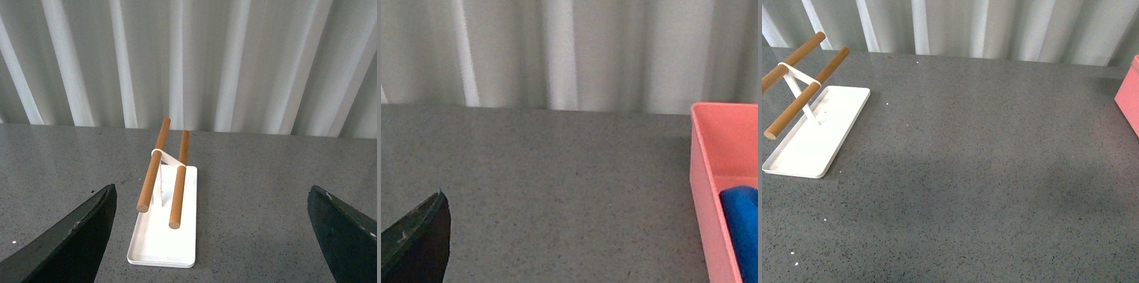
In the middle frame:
Quick check: how far is point (687, 116) from point (637, 238)?
A. 0.269 metres
B. 0.170 metres
A
Length of the straight line joining point (662, 67) and point (488, 216)?
A. 0.338 metres
B. 0.688 metres
A
Kindly provide the distance between point (565, 116) and point (428, 248).
A. 1.090 metres
B. 1.927 metres
C. 0.617 metres
D. 3.405 metres
C
Looking from the camera, how much further away is point (662, 67) than point (637, 238)?
A. 0.188 metres
B. 0.275 metres
A
Seen from the camera, which is farther off, point (428, 248) or point (687, 116)?
A. point (687, 116)
B. point (428, 248)
A
Check whether the distance from the camera to point (488, 216) is below 0.8 metres.
A. No
B. Yes
B
depth of point (565, 116)
A. 0.451 metres
B. 0.184 metres
C. 0.704 metres
D. 0.288 metres
C
